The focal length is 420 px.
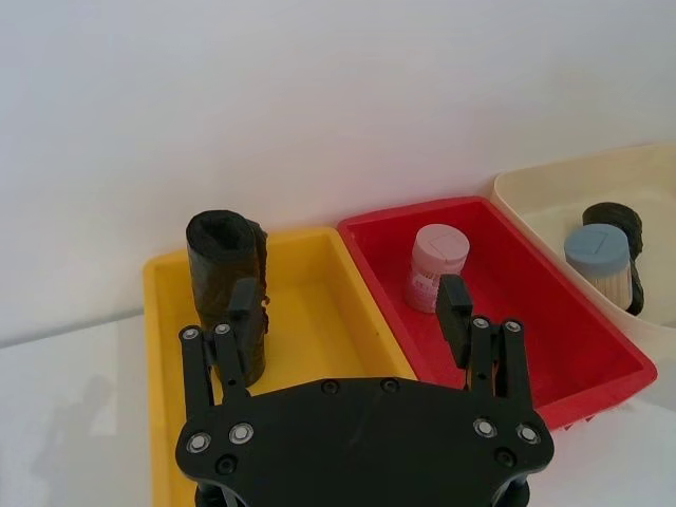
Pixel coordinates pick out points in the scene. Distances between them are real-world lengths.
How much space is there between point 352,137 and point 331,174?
1.56 inches

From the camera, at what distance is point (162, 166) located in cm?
32.4

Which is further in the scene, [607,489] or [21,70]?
[607,489]

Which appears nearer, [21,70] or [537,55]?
[21,70]

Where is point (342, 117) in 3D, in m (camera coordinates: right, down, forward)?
(0.005, -0.119, 0.360)

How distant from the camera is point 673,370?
430mm

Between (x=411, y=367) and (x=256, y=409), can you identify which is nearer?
(x=256, y=409)

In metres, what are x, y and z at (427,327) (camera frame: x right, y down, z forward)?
(0.094, 0.076, 0.434)

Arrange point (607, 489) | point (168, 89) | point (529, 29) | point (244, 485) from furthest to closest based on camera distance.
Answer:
point (529, 29), point (607, 489), point (168, 89), point (244, 485)

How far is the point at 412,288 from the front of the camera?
0.435 m

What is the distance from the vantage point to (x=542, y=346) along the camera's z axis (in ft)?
1.384

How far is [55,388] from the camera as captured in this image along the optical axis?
348 mm

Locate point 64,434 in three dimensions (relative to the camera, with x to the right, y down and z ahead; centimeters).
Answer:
(-21.3, 14.1, 32.3)

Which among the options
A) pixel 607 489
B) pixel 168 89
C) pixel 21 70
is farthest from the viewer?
pixel 607 489

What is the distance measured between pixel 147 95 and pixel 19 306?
22.7 centimetres

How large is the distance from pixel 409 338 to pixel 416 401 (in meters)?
0.218

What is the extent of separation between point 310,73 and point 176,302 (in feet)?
0.767

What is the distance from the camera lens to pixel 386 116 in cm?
38.1

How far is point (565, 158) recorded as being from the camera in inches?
21.54

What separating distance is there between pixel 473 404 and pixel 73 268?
1.178 feet

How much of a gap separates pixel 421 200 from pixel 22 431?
0.428 metres

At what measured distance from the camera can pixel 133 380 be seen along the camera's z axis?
0.363 metres

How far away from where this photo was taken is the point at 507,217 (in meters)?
0.468
